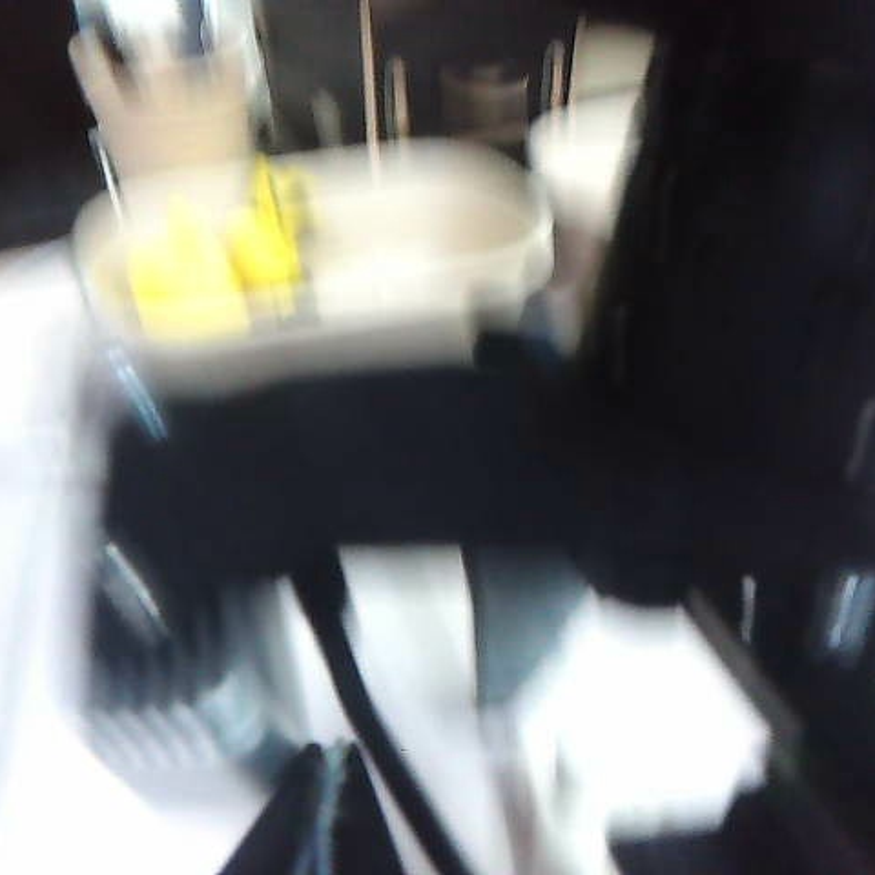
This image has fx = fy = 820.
Query: Along the tool's pointing axis, how far past the tip is the bird at (265, 247) (centimeters)?
Result: 26.4
Query: Operator check: the duck at (185, 281) left or right of TCP?
Result: left
Query: How much further along its pointing direction must the tool tip go to reach the level of the duck at (185, 281) (centimeters)?
Result: 23.0
Query: Is the bird at (265, 247) left or right of the gripper, and by how much (centimeters)? Count left as positive.
Result: 5.4
